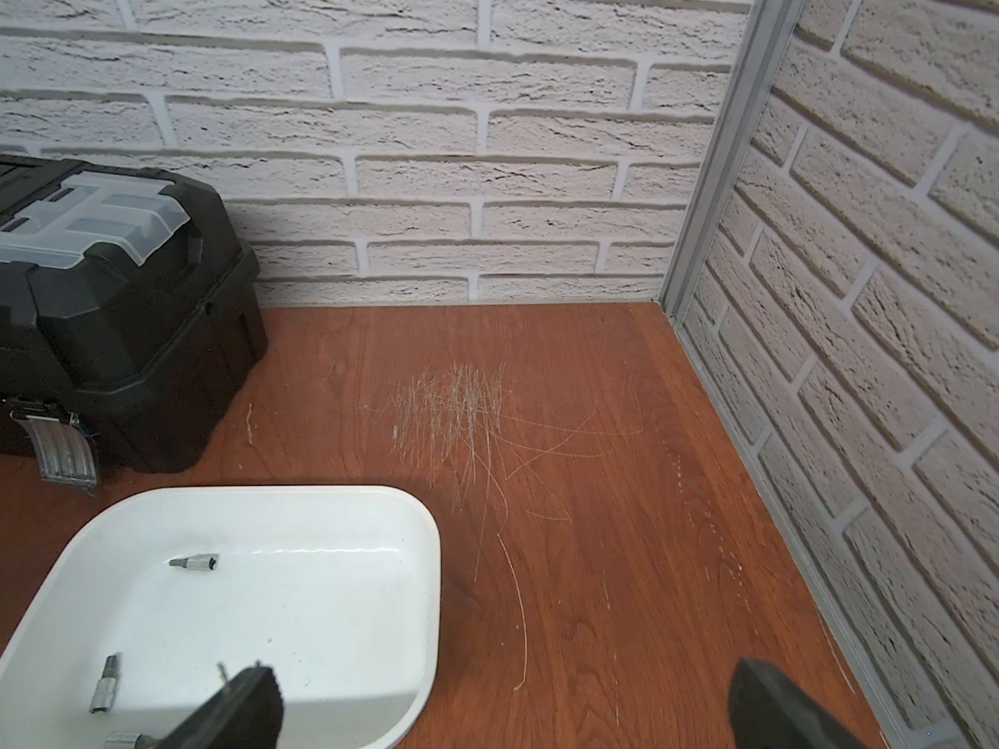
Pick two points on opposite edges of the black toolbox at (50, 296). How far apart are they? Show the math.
Real size ≈ 23.2 cm
Edge pixels: (33, 453), (65, 160)
Size in the image = √((65 - 33)² + (453 - 160)²) = 295 px
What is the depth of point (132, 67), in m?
0.447
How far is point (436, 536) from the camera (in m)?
0.330
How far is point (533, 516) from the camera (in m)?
0.430
